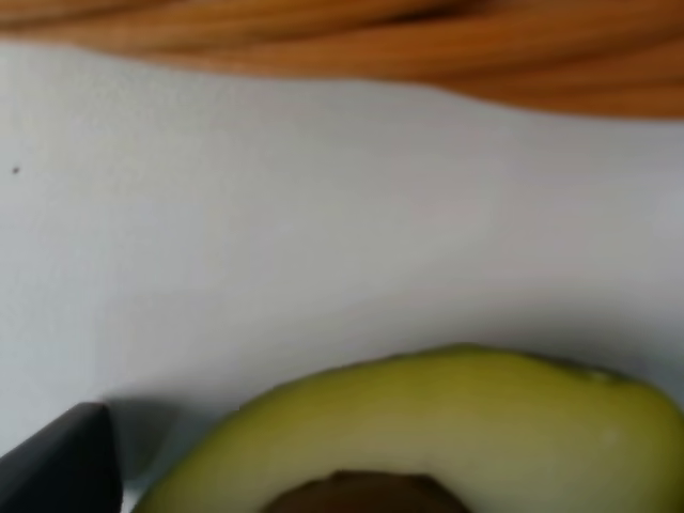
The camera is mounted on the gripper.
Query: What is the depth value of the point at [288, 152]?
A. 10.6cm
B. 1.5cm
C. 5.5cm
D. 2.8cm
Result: A
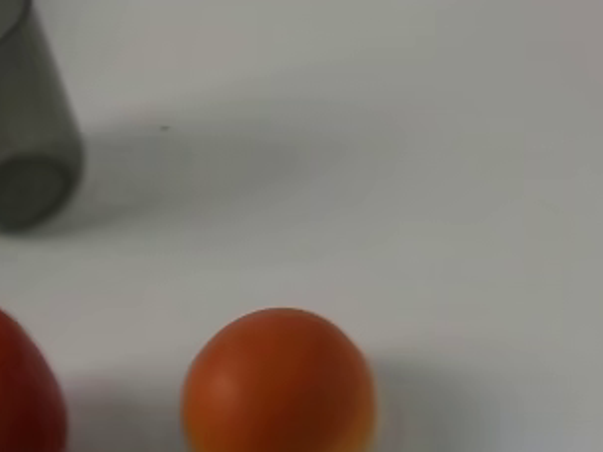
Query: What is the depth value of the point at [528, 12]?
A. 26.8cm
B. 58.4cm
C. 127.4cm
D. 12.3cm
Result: B
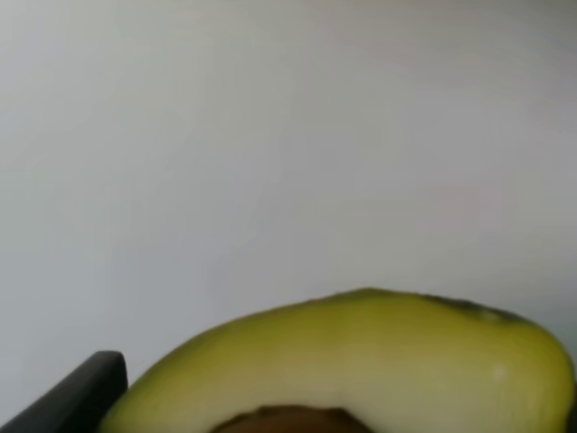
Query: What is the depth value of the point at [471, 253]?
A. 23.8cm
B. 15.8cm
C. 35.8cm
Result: B
